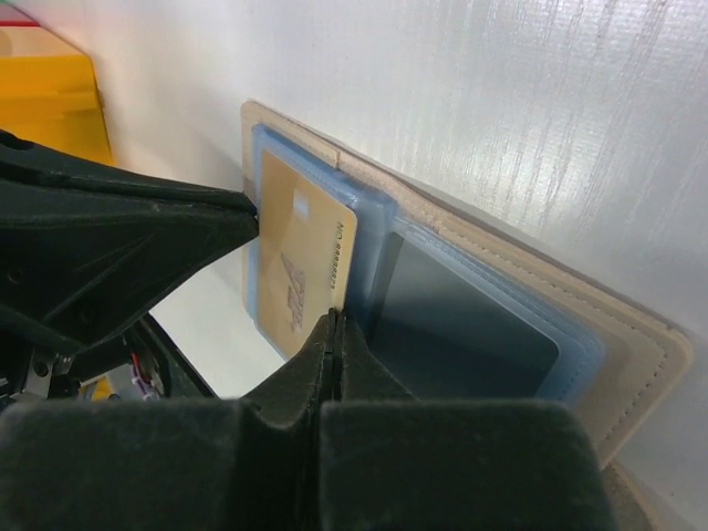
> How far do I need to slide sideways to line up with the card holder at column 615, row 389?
Right: 6.2 cm.
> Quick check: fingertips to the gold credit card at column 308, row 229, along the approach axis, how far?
2.3 cm.
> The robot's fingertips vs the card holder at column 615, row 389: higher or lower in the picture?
Higher.
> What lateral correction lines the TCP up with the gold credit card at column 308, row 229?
Left: 1.0 cm.
